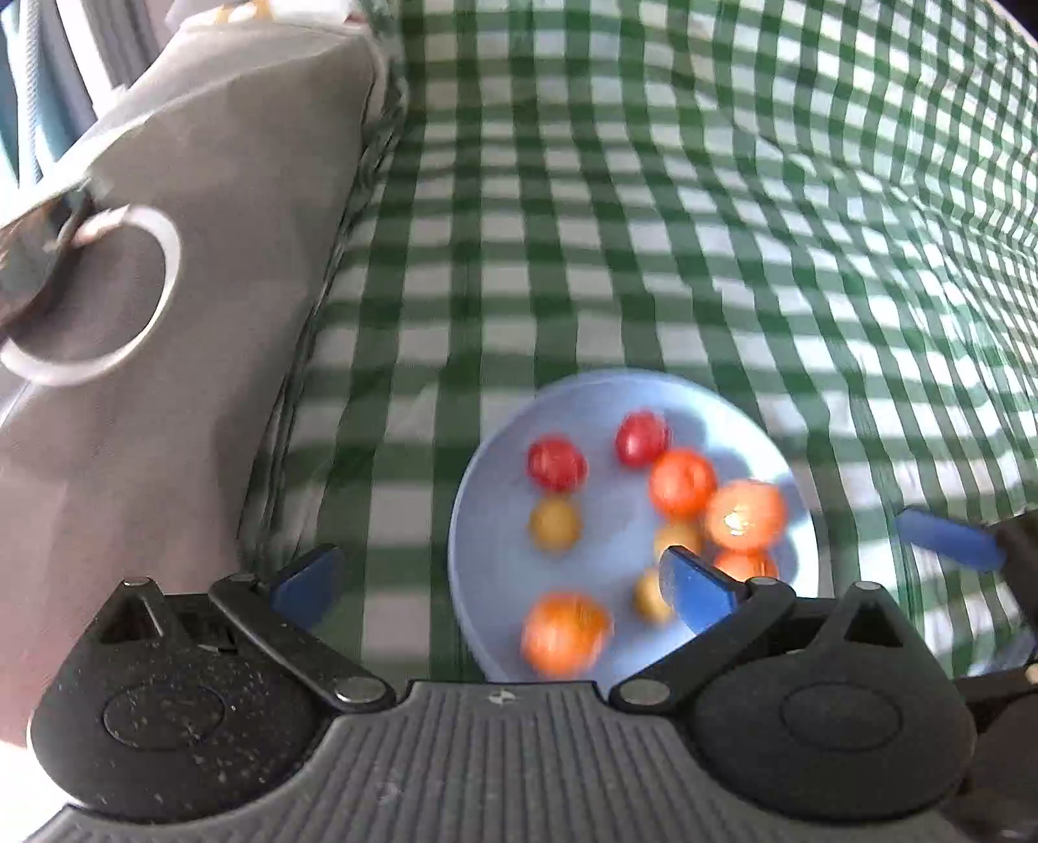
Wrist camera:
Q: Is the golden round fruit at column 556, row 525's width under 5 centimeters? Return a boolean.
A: True
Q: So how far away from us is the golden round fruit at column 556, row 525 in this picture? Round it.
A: Somewhere near 23 centimeters.
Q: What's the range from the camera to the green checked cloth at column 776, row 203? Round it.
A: 40 centimeters from the camera.
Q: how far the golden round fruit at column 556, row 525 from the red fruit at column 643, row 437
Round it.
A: Estimated: 7 centimeters.
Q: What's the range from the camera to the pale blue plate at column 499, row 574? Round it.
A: Roughly 22 centimeters.
